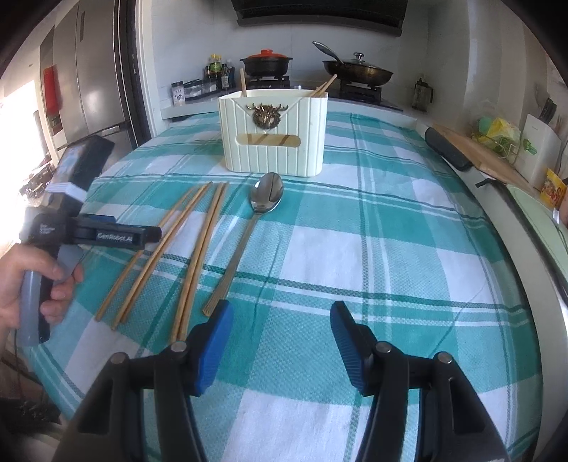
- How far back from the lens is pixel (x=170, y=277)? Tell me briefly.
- Around 0.193 m.
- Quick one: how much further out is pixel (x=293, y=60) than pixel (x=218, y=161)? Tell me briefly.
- 0.541 m more distance.
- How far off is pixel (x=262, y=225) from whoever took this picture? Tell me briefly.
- 0.247 m.
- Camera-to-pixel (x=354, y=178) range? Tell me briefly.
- Its depth is about 0.323 m.
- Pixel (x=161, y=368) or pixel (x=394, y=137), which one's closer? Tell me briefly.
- Pixel (x=161, y=368) is in front.
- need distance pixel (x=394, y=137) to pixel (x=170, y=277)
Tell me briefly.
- Just about 0.641 m.
